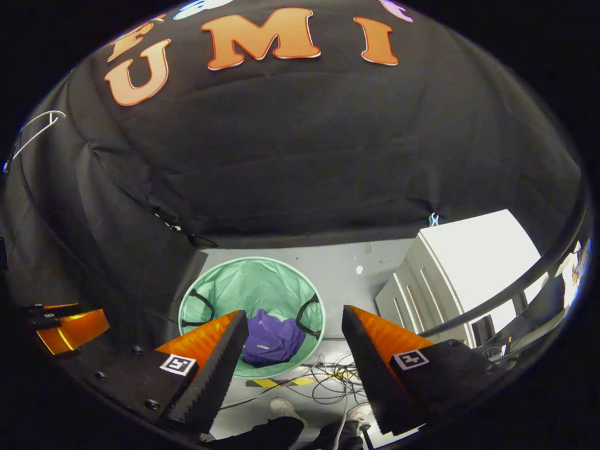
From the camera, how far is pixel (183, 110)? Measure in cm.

53.1 centimetres

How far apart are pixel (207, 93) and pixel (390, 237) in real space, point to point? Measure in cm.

127.2 centimetres

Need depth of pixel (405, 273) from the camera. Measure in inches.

22.7 inches

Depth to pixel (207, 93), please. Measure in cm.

50.0 centimetres

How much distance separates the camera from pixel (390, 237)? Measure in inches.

46.2 inches

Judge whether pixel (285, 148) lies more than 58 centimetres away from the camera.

yes

